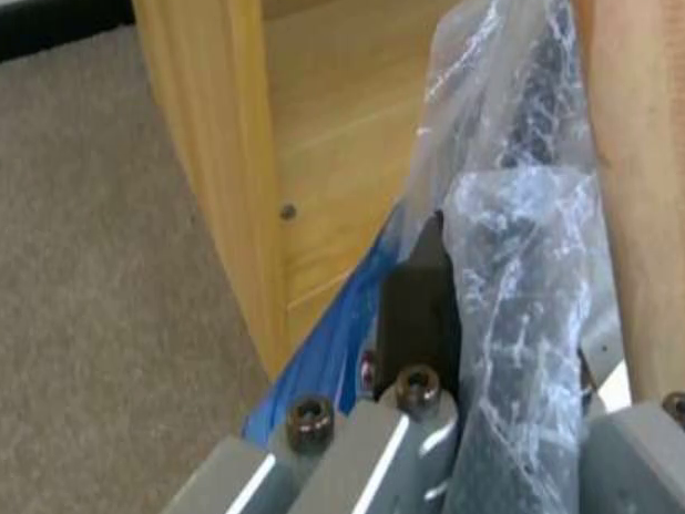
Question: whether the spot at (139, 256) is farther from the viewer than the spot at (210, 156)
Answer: yes

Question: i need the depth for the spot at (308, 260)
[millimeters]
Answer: approx. 449 mm

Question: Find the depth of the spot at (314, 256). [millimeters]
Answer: approx. 451 mm

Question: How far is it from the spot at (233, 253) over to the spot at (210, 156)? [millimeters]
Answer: approx. 68 mm

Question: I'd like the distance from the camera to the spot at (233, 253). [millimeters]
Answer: approx. 509 mm

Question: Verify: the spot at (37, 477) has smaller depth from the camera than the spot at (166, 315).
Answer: yes

